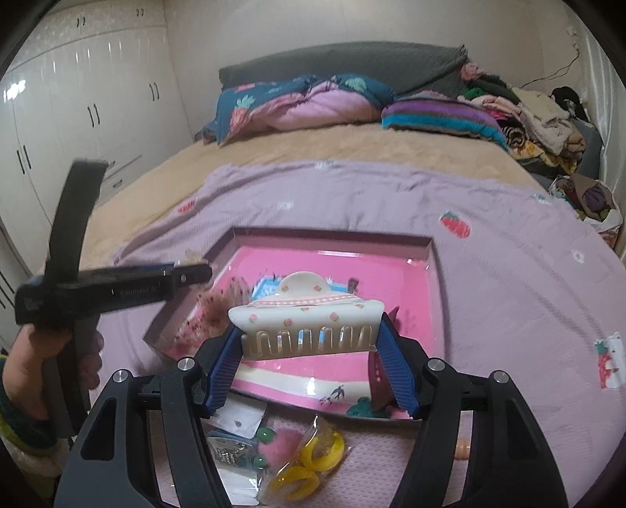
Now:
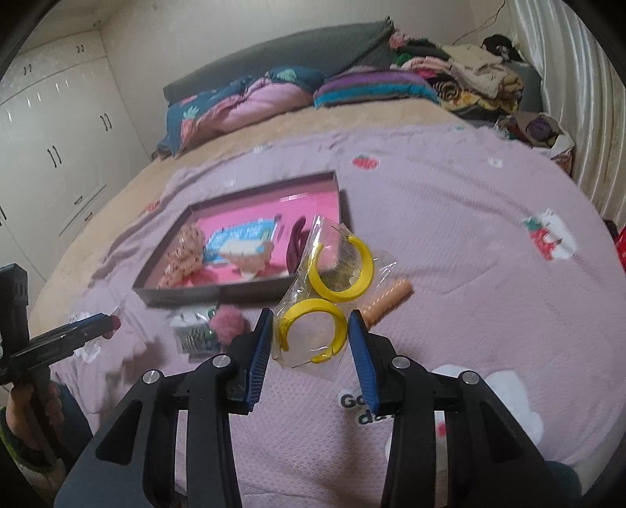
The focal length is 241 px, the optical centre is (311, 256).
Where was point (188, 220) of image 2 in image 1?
[228, 246]
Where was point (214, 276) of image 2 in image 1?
hidden
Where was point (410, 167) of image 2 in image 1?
[504, 246]
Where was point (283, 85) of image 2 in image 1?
[349, 94]
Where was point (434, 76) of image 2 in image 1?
[503, 118]
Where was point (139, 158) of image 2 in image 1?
[182, 136]
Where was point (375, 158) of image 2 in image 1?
[465, 222]
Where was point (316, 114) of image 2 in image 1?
[383, 135]
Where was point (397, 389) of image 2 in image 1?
on the gripper
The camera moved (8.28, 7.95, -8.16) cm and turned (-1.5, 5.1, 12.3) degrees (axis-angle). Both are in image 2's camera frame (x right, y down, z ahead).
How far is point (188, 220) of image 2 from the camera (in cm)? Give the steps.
Match in image 1: (228, 246)
Lens distortion: too large to triangulate
Depth by eye ≈ 43.4 cm
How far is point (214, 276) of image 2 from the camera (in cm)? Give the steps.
Match in image 1: hidden, so can't triangulate
Depth by eye ≈ 31.2 cm
